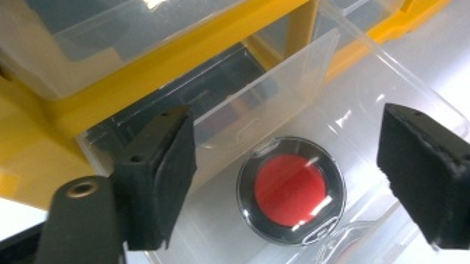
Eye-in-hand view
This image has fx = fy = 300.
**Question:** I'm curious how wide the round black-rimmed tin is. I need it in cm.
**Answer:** 6.0

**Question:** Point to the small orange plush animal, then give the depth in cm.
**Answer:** not visible

